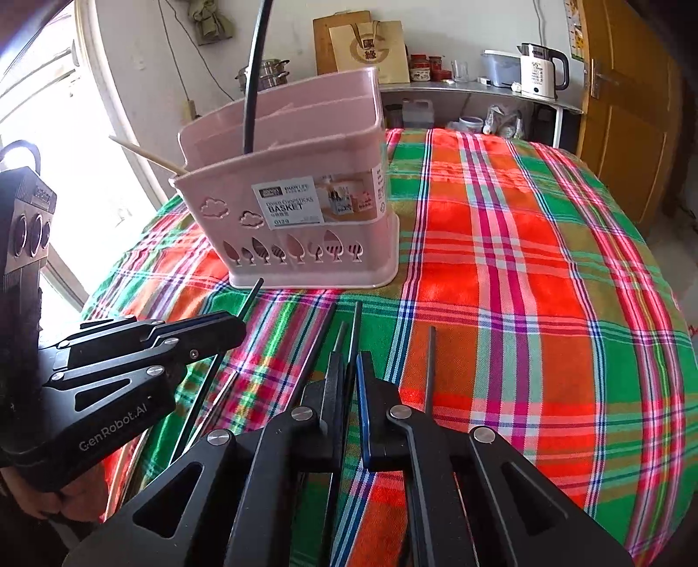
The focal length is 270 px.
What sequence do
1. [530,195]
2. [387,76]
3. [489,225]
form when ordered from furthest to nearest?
[387,76] > [530,195] > [489,225]

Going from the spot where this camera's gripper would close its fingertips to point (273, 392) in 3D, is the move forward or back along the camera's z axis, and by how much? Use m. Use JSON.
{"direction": "forward", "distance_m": 0.023}

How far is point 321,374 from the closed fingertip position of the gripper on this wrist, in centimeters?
3.4

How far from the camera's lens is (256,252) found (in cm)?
19.1

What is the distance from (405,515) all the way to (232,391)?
12.9 centimetres

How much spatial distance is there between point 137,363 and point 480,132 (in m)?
1.494

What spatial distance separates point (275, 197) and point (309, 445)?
0.433 ft

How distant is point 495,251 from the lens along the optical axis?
0.190m

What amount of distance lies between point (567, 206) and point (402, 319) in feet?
0.797

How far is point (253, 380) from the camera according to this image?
15.9 centimetres

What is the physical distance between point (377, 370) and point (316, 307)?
0.064 m

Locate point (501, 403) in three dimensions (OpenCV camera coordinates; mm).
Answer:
(84, 60, 120)

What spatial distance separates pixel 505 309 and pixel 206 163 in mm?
243

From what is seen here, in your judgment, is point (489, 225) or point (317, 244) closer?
point (317, 244)

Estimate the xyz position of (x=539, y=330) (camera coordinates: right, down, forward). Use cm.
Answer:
(12.3, 2.4, 13.8)

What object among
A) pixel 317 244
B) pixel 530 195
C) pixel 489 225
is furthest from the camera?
pixel 530 195

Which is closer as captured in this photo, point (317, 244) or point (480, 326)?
point (480, 326)

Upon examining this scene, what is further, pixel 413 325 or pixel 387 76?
pixel 387 76

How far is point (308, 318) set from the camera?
183 millimetres

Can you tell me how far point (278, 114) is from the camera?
0.146 metres

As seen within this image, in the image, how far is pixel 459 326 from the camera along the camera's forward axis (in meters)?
0.155

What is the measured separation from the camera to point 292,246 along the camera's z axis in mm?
180

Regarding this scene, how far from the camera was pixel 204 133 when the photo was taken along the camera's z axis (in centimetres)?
17.0

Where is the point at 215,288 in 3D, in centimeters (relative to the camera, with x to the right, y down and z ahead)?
(-11.8, -0.4, 22.1)

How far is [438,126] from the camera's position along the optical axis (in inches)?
44.59

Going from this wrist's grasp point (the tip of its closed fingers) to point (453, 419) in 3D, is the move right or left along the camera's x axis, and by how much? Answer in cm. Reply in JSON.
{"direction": "right", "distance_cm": 5.5}

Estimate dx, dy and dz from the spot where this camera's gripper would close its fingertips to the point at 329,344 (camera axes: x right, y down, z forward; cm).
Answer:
(-1.2, -0.4, 3.8)
